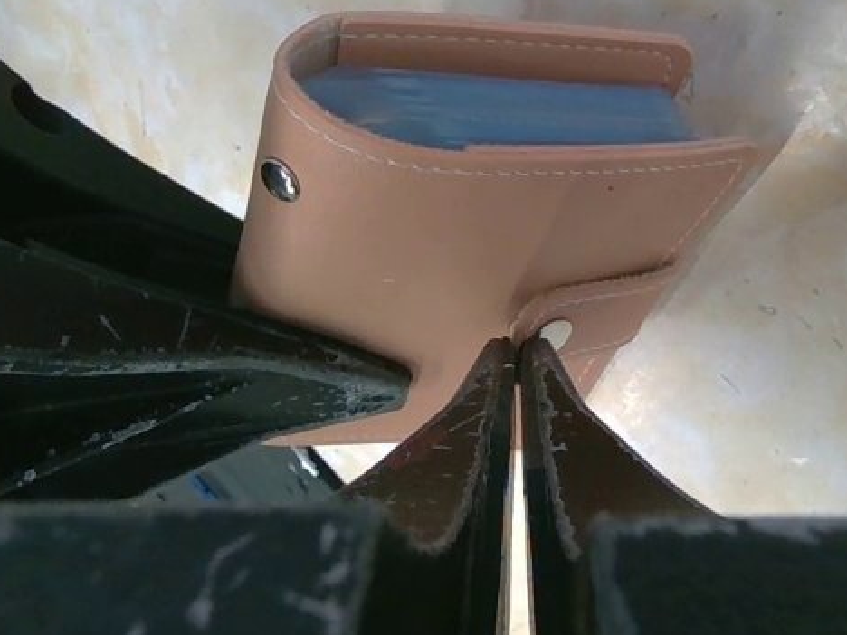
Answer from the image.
Does aligning the hand with the card holder near (420, 250) involve moving right? (Y/N)
Answer: N
Estimate the distance between the camera and the card holder near (420, 250). [centimetres]
Answer: 12.1
